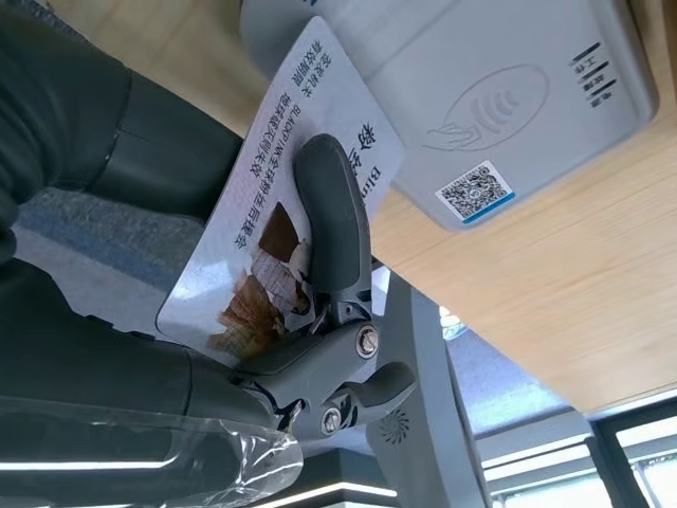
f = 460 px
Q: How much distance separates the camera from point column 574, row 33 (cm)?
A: 12.3
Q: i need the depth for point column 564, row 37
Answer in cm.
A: 12.3
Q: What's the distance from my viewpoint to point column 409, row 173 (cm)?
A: 15.5
